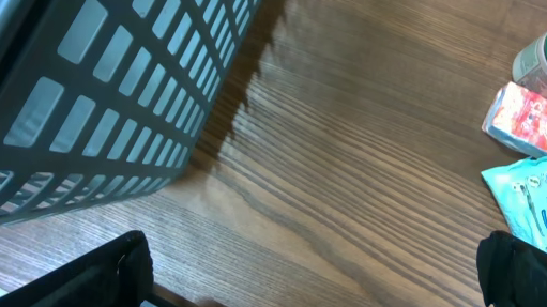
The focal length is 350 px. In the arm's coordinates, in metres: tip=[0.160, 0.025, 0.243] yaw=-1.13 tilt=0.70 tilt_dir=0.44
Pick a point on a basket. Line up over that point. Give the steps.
Basket: at (138, 74)
Where the gripper would land: (316, 224)
Gap right in the image: about -0.098 m
Gap up in the image: about 0.083 m
Image right, in the arm's axes = (cos(yaw), sin(yaw)) = (cos(-1.13), sin(-1.13)) = (0.427, -0.904)
Image up, in the arm's axes = (-sin(yaw), cos(yaw)) = (0.904, 0.427)
Move = gap right * image right + gap up * image up = -0.098 * (0.427, -0.904) + 0.083 * (0.904, 0.427) = (0.033, 0.124) m
Target = tip + move = (0.160, 0.025) + (0.033, 0.124) = (0.193, 0.149) m
Length of the move = sqrt(0.033^2 + 0.124^2) = 0.128 m
Already lined up (within 0.02 m)? 0.128 >= 0.02, so no
